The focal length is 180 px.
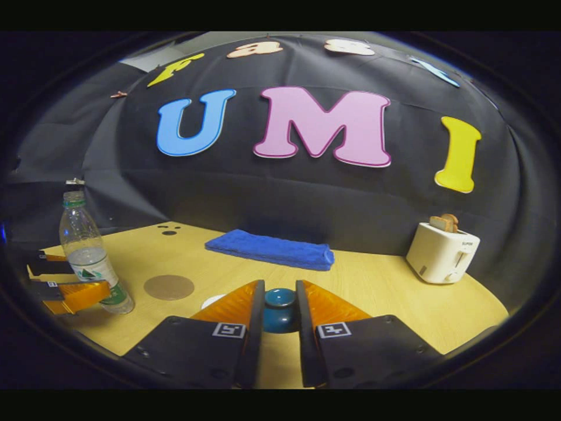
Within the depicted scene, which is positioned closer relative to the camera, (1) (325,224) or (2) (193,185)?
(1) (325,224)

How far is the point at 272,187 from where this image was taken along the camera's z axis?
515 millimetres

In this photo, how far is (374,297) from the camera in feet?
0.899

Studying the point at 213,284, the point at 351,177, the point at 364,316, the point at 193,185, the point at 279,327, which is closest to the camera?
the point at 364,316

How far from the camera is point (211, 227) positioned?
2.051 ft

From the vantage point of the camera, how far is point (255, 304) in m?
0.095

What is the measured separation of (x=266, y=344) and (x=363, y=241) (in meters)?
0.449

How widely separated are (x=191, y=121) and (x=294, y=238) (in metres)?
0.603

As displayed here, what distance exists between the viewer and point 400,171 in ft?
1.323

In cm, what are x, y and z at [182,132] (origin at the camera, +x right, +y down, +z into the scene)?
(-36.5, -34.6, 51.9)

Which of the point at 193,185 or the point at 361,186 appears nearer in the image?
the point at 361,186

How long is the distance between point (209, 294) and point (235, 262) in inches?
6.15

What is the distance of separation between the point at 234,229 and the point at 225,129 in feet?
1.271

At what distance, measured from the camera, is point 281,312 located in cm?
10.5

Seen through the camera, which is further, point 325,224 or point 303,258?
point 325,224

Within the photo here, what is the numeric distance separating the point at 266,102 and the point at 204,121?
227mm

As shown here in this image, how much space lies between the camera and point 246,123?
462mm

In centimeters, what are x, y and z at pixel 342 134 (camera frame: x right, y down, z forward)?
(16.7, -23.7, 41.4)

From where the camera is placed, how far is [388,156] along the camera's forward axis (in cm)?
39.9

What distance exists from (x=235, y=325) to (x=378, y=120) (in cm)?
55.9

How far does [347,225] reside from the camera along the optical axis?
496mm

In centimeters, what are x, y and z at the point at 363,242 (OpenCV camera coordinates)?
(26.1, 11.0, 50.1)

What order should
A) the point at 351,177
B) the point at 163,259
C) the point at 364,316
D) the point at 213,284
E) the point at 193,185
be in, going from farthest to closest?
the point at 193,185
the point at 351,177
the point at 163,259
the point at 213,284
the point at 364,316
